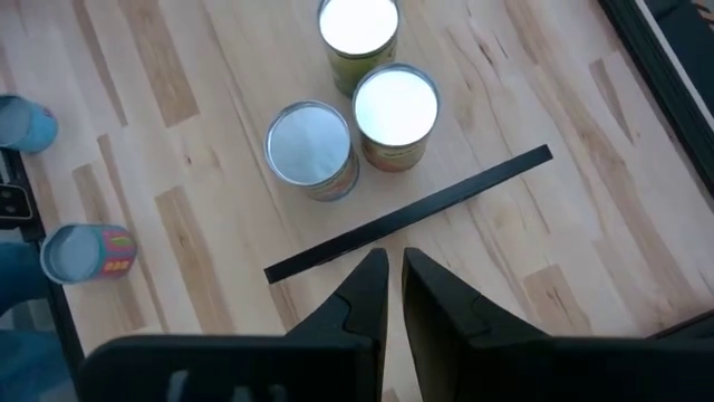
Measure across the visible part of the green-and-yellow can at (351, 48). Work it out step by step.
True span ≈ 5.6 cm
Opposite edges: (327, 48), (395, 48)
Span in pixels = 395 - 327 = 68 px
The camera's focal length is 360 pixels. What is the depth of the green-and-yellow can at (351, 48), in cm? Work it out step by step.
Depth = focal length × true span / span in pixels = 360 × 5.6 / 68 = 29.6 cm
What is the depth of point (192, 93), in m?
0.446
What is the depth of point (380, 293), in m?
0.075
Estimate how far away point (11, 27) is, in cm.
47.3
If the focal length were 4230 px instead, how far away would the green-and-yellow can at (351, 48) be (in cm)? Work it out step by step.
Depth = focal length × true span / span in pixels = 4230 × 5.6 / 68 = 348.4 cm
